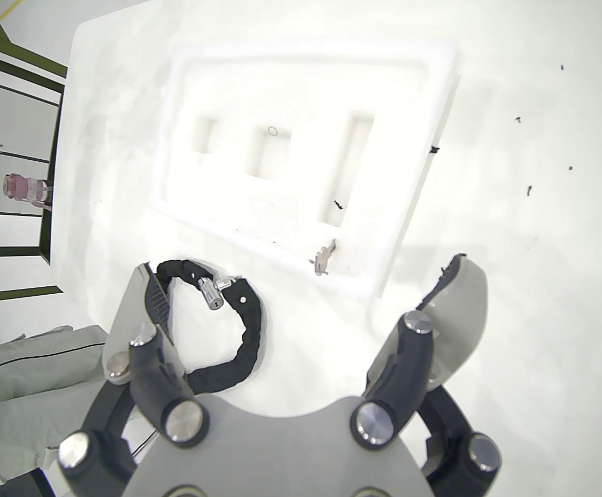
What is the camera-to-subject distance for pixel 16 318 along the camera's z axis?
226.3 cm

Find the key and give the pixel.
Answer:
[325,258]

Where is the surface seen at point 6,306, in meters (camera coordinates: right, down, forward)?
(-3.271, 0.638, 2.392)

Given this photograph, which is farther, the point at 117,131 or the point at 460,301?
the point at 117,131

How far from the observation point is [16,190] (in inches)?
27.89

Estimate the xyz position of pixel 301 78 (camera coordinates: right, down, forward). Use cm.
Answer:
(-0.1, -16.5, 23.9)

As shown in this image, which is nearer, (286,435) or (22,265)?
(286,435)

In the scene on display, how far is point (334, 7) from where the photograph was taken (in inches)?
9.54

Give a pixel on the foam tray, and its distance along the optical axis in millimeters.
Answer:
[302, 86], 239 millimeters

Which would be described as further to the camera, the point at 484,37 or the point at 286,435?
the point at 484,37

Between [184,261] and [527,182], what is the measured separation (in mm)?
384

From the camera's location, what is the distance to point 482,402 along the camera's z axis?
21.7cm

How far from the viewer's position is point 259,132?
0.26 metres

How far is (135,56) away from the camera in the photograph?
381 millimetres

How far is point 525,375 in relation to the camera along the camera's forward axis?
20.2cm

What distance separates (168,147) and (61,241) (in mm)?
486

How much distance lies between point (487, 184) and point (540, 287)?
0.09 metres

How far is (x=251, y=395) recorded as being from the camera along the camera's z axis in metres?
0.33

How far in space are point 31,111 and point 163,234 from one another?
1.65 metres
